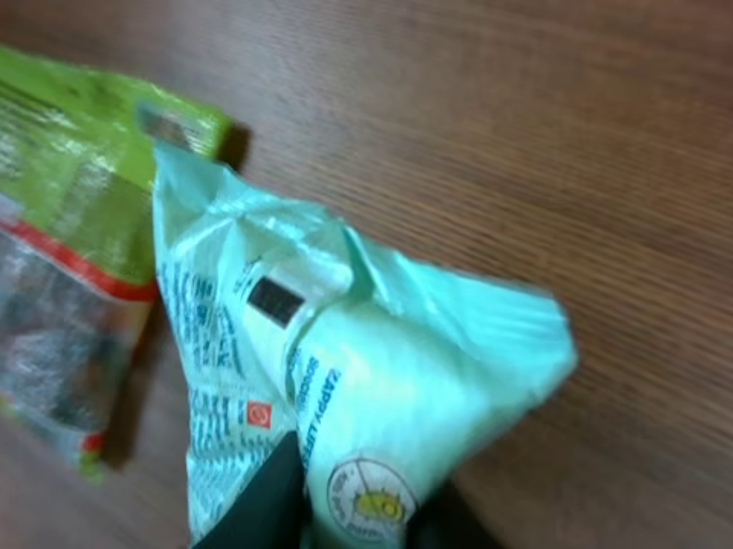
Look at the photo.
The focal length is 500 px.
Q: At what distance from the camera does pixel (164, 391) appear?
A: 0.225 m.
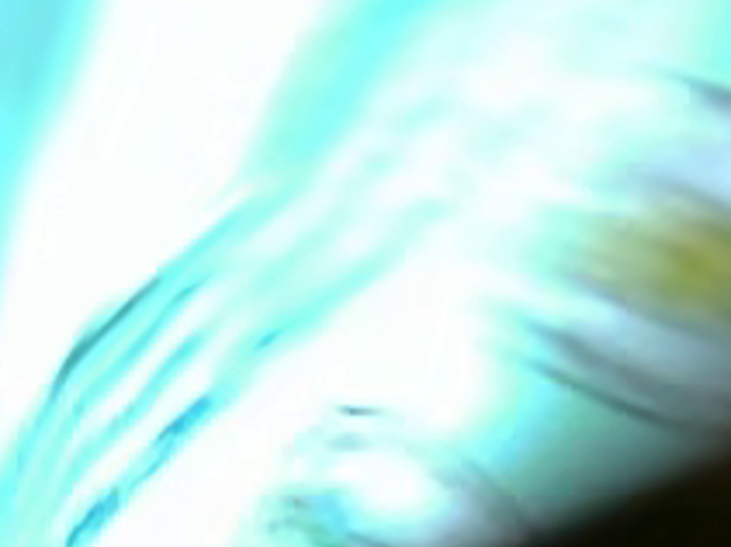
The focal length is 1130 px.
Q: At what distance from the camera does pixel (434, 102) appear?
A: 0.081 m.
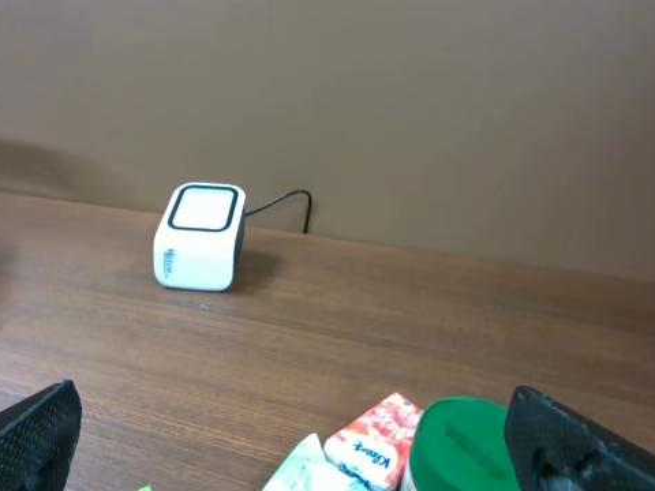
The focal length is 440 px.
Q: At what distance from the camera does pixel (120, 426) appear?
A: 0.308 m.
